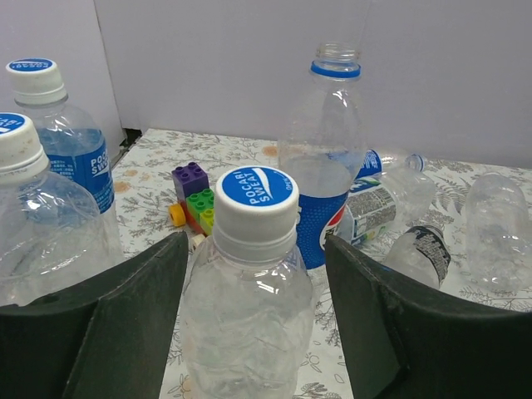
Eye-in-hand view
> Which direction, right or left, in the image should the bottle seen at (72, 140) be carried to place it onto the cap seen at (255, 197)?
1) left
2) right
2)
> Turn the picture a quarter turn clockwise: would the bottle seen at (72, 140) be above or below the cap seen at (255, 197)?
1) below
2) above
2)
